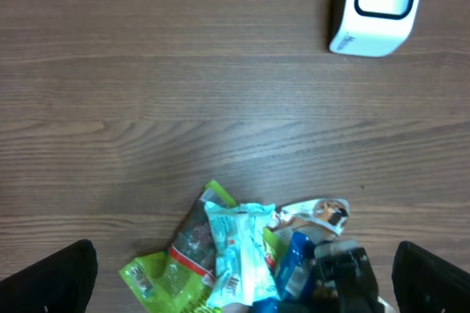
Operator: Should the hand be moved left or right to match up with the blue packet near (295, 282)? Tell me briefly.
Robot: The blue packet near (295, 282)? right.
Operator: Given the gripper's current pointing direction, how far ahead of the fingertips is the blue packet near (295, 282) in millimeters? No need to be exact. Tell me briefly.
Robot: 168mm forward.
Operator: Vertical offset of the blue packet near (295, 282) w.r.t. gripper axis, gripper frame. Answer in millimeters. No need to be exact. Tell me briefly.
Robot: Should be 211mm down.
